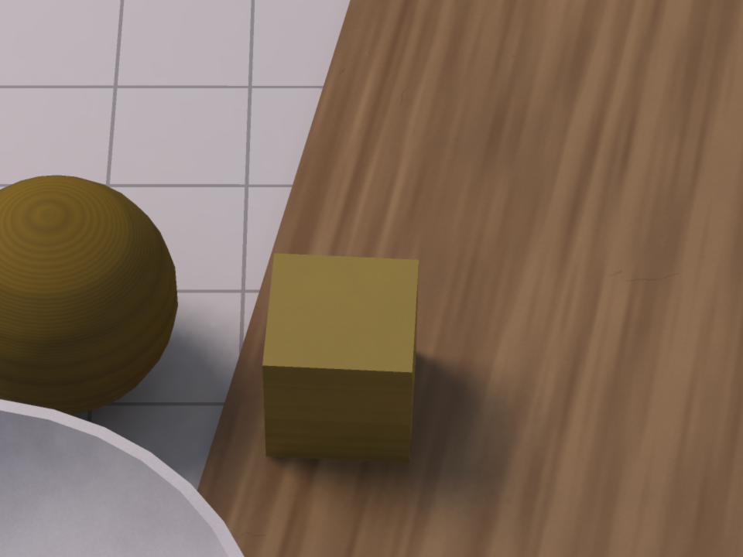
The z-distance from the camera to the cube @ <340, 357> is 63.2 cm.
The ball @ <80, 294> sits 62.7 cm from the camera.
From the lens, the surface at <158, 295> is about 64.0 cm away.
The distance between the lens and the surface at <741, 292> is 69.0 cm.
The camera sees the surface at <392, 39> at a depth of 74.9 cm.
